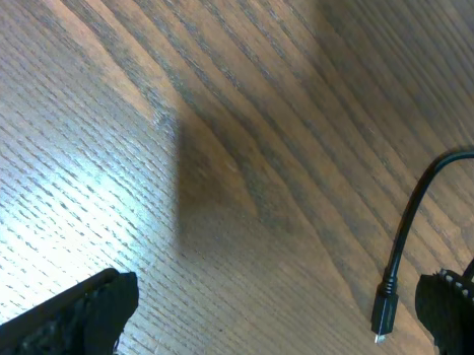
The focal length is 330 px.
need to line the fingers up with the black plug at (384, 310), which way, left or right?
right
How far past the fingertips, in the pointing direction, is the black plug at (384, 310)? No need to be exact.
5cm
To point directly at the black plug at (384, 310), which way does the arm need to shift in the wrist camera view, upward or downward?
down
